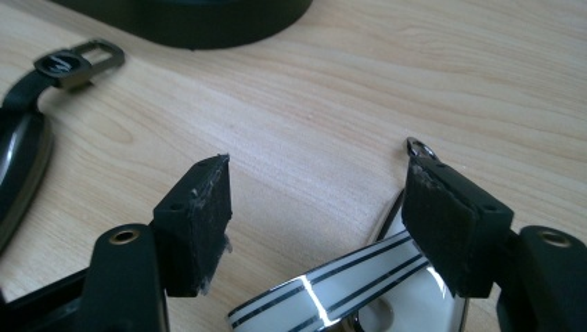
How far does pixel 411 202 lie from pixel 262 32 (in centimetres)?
14.1

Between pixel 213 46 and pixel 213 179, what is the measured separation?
0.409 ft

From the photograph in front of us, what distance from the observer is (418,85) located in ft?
0.58

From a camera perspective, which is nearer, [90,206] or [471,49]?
[90,206]

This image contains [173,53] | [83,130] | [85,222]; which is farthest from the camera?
[173,53]

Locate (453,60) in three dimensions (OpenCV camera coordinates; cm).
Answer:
(10.2, -6.7, 18.9)

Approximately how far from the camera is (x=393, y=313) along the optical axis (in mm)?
108

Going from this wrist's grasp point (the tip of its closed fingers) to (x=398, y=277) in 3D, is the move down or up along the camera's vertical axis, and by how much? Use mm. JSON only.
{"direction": "down", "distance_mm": 30}

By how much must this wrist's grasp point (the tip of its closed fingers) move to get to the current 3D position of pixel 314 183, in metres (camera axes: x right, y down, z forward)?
(0.002, 0.002, 0.032)

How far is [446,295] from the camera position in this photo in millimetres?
109

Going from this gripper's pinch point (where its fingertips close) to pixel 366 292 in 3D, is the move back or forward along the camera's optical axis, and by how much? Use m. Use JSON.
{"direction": "back", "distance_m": 0.022}

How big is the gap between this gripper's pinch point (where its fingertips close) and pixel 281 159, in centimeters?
4.0

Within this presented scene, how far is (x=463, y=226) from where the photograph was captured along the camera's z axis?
7.0cm

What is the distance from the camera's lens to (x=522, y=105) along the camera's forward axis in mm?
175

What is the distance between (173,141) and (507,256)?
0.14 meters

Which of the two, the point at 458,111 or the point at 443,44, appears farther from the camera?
the point at 443,44

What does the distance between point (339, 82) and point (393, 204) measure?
0.08m

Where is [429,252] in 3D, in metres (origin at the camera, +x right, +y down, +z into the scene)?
(0.039, 0.025, 0.085)

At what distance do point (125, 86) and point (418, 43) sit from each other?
0.18 m

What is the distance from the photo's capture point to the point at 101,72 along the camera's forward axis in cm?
16.2

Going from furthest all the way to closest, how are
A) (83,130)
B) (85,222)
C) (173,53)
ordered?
(173,53) → (83,130) → (85,222)

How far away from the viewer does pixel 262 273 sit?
12.3 centimetres

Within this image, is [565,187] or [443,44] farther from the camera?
[443,44]

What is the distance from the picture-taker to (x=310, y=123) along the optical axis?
16.0 cm

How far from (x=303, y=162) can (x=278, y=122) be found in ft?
0.09

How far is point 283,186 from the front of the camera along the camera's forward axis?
142mm

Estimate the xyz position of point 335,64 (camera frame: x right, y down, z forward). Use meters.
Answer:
(0.026, -0.061, 0.182)
